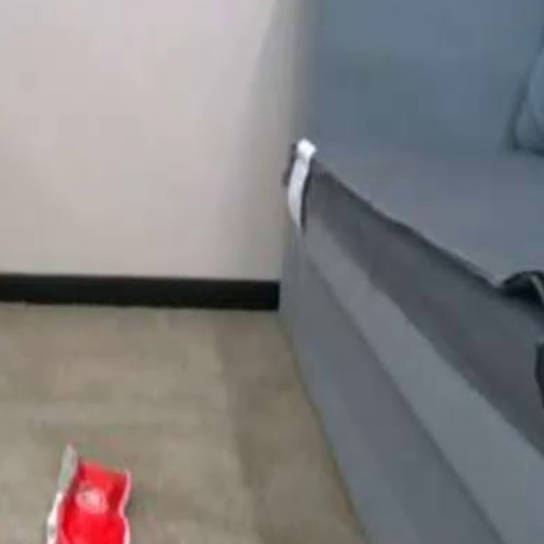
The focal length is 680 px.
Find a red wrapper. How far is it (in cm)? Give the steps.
Location: (86, 526)
Endpoints: (53, 506), (128, 525)
Span in the image = sqrt((128 - 53)**2 + (525 - 506)**2) = 77 px
Actual span ~ 9.2 cm
Distance = focal length * actual span / span in the image = 680 * 9.2 / 77 = 81.2 cm
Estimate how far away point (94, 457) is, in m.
0.944
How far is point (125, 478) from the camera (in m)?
0.860
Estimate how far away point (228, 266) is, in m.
1.408
